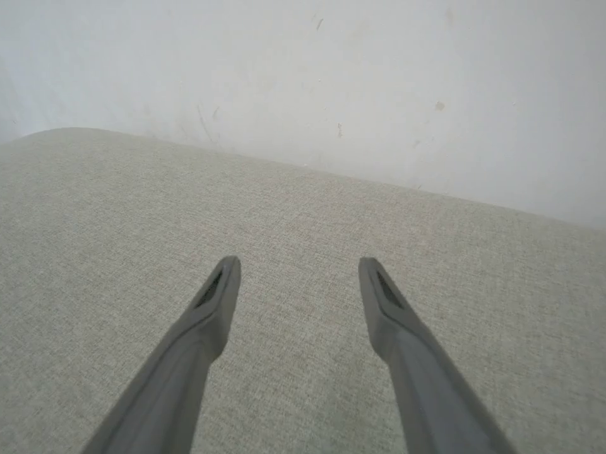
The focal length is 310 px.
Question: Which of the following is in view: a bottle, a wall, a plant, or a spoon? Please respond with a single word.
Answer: Wall

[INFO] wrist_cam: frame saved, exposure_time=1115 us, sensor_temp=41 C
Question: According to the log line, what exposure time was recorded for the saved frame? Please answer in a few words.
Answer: 1115 us

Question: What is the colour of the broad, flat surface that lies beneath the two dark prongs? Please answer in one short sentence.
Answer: The surface is greyish beige.

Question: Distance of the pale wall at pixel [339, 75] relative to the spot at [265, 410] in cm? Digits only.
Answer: 38.0

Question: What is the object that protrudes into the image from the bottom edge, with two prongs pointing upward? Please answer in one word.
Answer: Gripper

